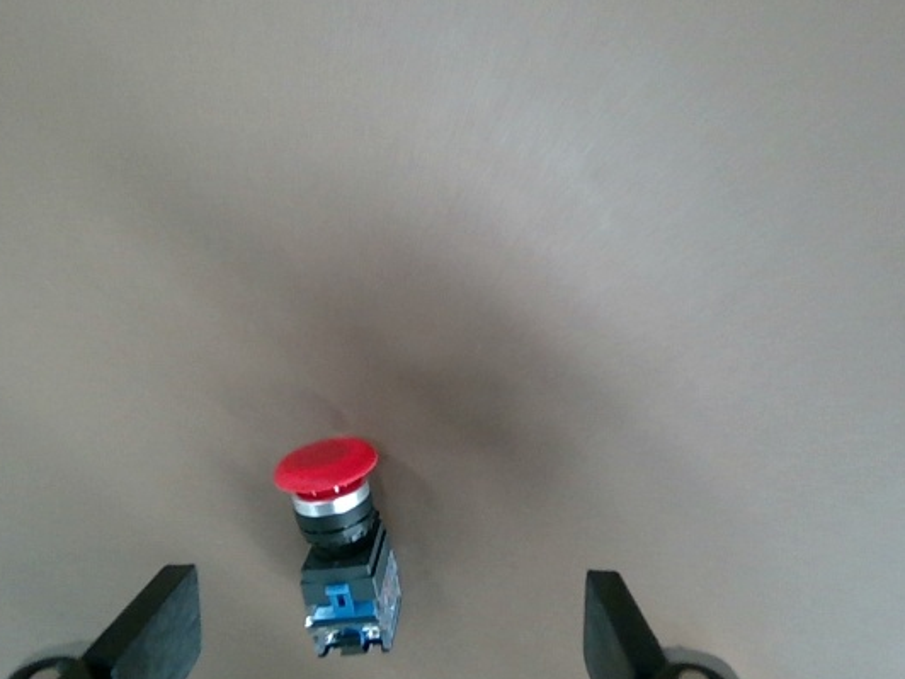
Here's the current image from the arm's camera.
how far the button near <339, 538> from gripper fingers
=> 8 centimeters
